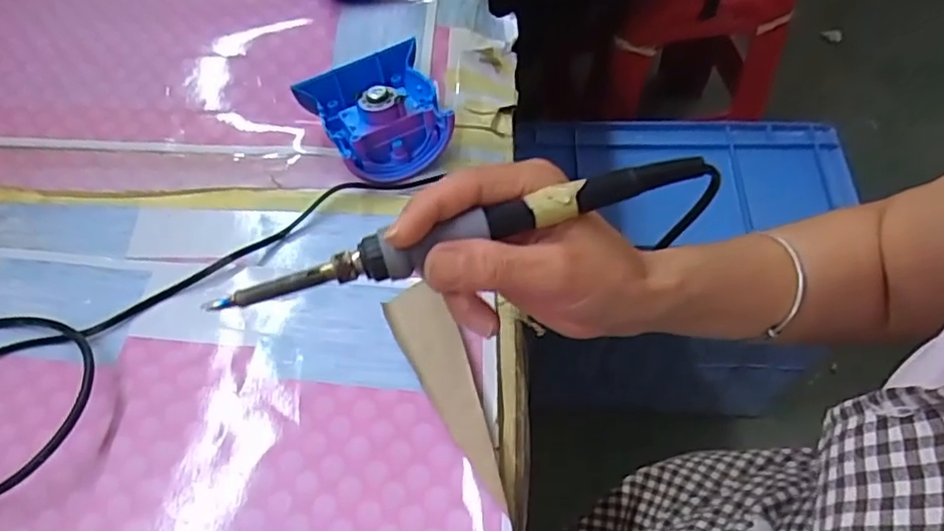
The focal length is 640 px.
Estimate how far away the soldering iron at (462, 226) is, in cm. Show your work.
Opposite edges: (214, 302), (716, 169)
Real span parallel to the image plane ≈ 21.6 cm
Apparent span = √((716 - 214)² + (302 - 169)²) = 519 px
Depth = focal length × real span / apparent span = 640 × 21.6 / 519 = 26.6 cm
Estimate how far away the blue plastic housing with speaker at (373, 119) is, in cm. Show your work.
Opposite edges: (351, 62), (412, 177)
Real span parallel to the image plane ≈ 9.2 cm
Apparent span = √((412 - 351)² + (177 - 62)²) = 130 px
Depth = focal length × real span / apparent span = 640 × 9.2 / 130 = 45.3 cm
